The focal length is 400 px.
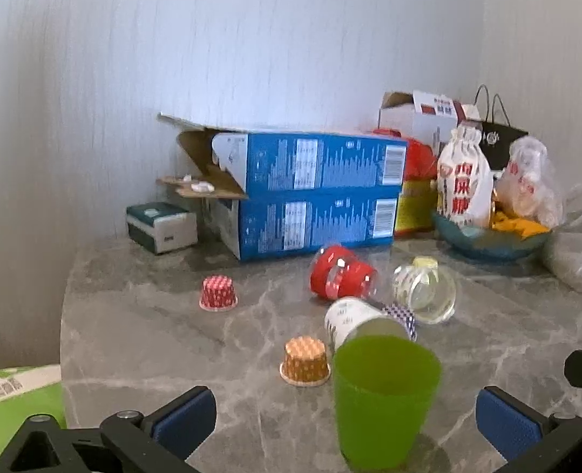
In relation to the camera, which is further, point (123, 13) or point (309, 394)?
point (123, 13)

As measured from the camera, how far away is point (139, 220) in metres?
0.714

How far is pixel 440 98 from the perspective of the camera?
948mm

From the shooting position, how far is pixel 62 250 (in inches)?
28.67

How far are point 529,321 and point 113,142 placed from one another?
78.1cm

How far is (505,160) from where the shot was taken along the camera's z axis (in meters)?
0.987

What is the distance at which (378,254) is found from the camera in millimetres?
705

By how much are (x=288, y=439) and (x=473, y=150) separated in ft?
2.005

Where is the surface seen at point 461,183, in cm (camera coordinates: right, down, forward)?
(29.6, -10.1, 66.5)

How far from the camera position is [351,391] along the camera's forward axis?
23.2 centimetres

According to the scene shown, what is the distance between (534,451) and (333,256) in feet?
1.426

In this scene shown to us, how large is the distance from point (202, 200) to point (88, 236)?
249 millimetres

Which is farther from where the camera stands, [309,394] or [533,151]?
[533,151]

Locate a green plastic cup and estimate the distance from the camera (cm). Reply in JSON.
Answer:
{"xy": [384, 401], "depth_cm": 22.2}

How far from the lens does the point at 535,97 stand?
0.962 m

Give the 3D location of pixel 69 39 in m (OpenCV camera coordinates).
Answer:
(-0.431, -0.389, 0.619)

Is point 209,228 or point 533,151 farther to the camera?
point 209,228

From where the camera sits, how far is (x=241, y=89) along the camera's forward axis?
0.822m
